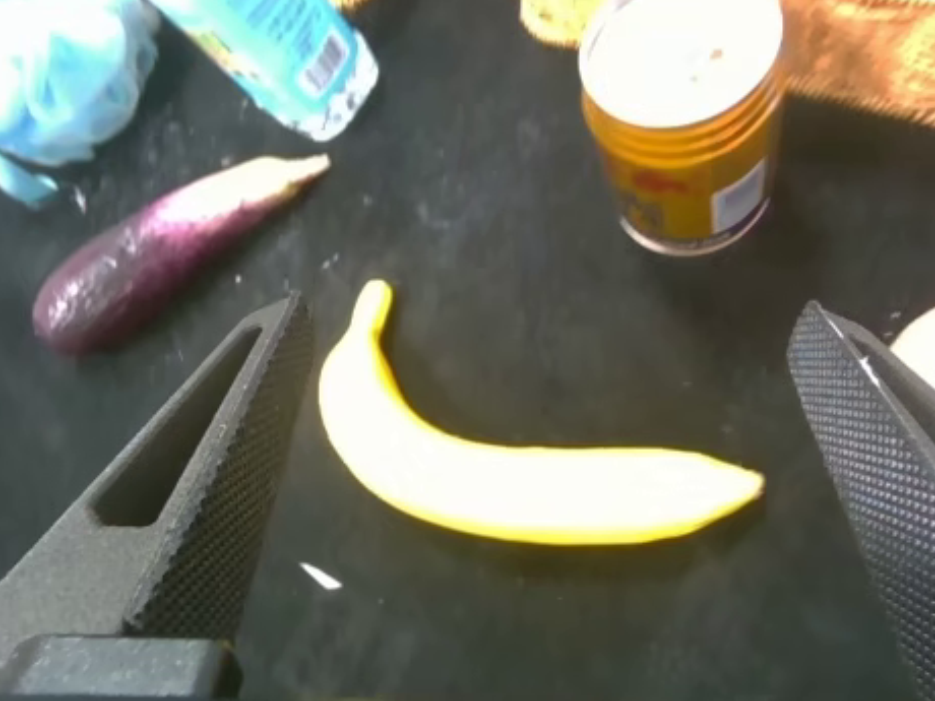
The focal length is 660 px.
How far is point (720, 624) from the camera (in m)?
0.232
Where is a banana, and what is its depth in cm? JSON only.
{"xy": [513, 492], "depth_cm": 23.9}
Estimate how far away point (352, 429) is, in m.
0.268
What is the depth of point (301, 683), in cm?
27.6
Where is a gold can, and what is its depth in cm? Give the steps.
Position in the image: (679, 51)
Endpoints: (586, 118), (779, 118)
Size in pixels = 779 − 586 = 193 px
Real size ≈ 6.0 cm
Depth = focal length × real size ÷ size in pixels = 660 × 6.0 ÷ 193 = 20.5 cm
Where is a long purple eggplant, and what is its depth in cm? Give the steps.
Position in the image: (110, 287)
Endpoints: (43, 338), (277, 159)
Size in pixels = √((277 − 43)² + (338 − 159)²) = 295 px
Real size ≈ 14.9 cm
Depth = focal length × real size ÷ size in pixels = 660 × 14.9 ÷ 295 = 33.3 cm
